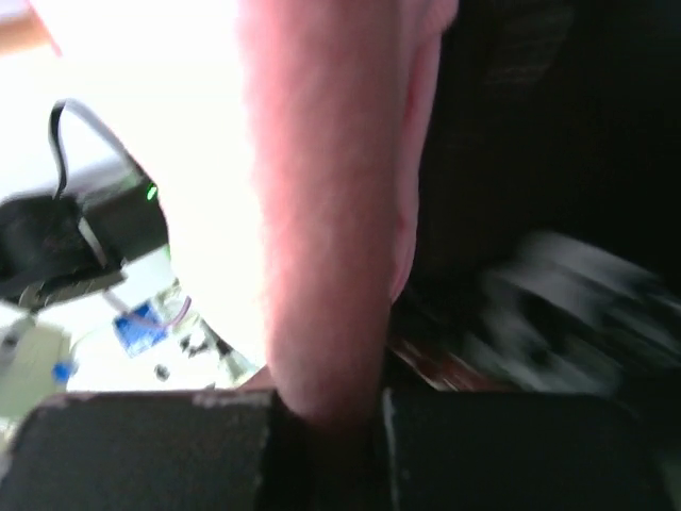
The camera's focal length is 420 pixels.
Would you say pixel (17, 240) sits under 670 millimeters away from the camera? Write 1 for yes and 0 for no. 1
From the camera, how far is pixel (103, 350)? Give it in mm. approximately 699 millimeters
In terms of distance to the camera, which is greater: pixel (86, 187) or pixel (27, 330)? pixel (27, 330)
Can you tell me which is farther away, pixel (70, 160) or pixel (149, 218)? pixel (70, 160)
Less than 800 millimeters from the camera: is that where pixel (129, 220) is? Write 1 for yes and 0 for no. 1
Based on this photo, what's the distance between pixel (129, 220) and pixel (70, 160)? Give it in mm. approximately 397 millimeters
